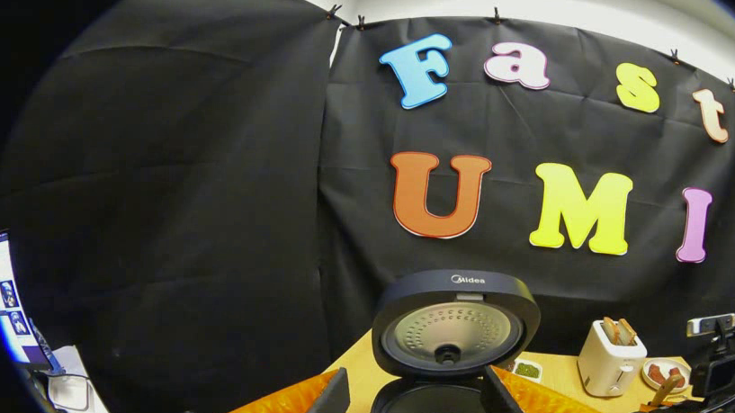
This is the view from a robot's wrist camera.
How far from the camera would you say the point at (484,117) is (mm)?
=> Around 857 mm
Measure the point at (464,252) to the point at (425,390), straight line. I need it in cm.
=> Around 57.6 cm
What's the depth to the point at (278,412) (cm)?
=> Around 8.4 cm
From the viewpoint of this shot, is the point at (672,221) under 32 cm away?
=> No
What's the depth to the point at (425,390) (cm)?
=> Around 36.6 cm
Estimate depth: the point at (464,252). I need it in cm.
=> Around 86.6 cm
